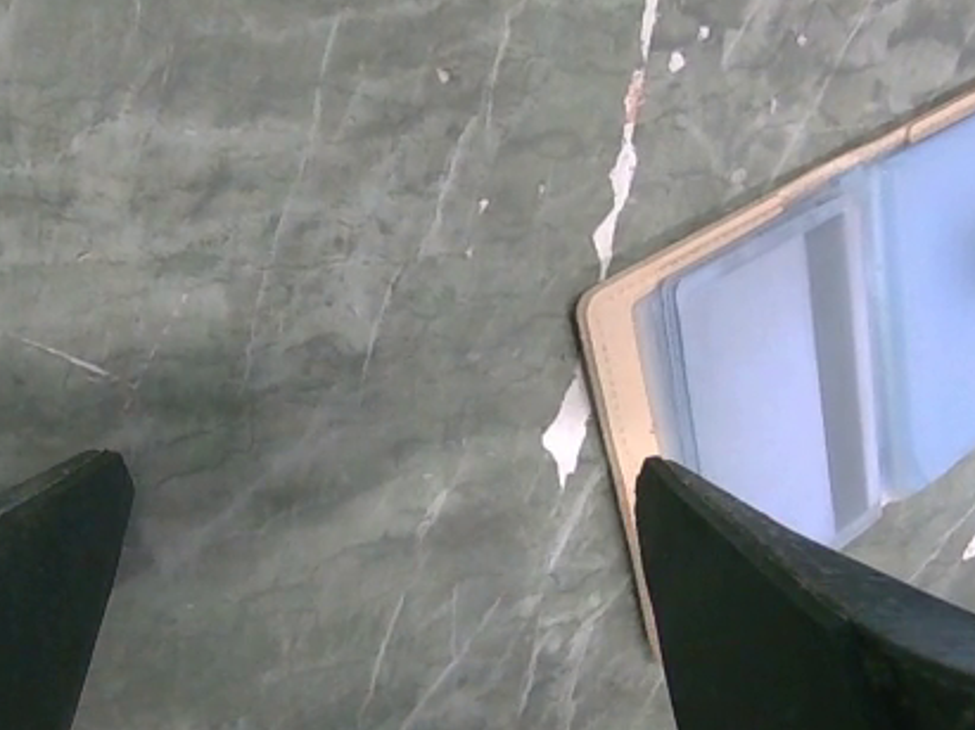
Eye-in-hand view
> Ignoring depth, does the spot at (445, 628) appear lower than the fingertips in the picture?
Yes.
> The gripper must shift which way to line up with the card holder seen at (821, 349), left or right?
Right.
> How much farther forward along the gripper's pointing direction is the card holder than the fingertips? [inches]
About 2.5 inches.
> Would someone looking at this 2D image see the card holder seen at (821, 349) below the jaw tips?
No.
